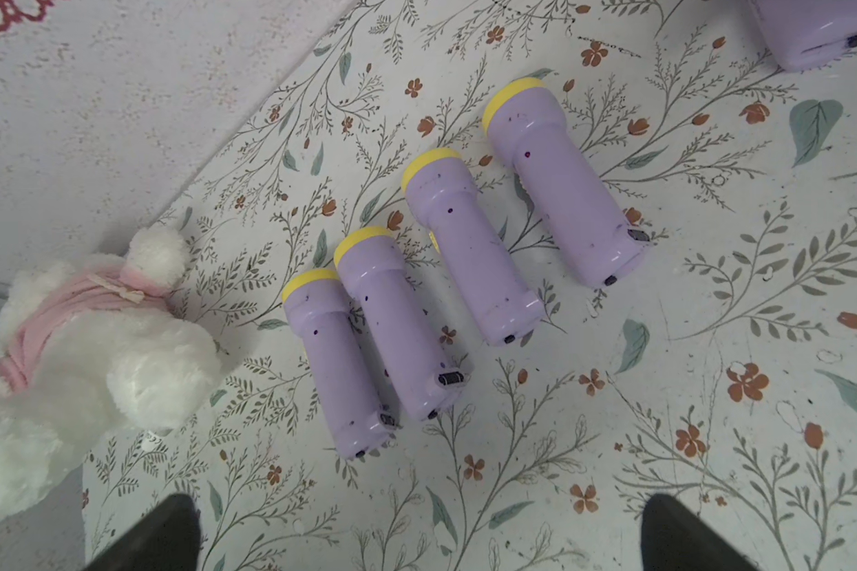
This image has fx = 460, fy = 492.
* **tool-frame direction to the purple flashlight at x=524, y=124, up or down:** up
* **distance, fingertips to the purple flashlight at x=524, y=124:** 0.22 m
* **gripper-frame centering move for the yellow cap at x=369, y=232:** left by 0.04 m, down by 0.04 m
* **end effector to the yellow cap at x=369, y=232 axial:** 0.22 m
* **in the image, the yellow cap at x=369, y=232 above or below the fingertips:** above
